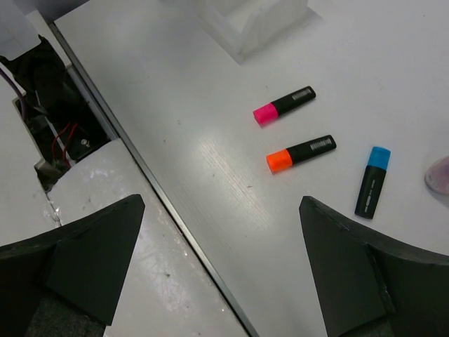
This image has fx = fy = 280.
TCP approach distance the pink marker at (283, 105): 27.5cm
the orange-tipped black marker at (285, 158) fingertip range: 27.1cm
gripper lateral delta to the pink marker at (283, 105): right by 8.7cm
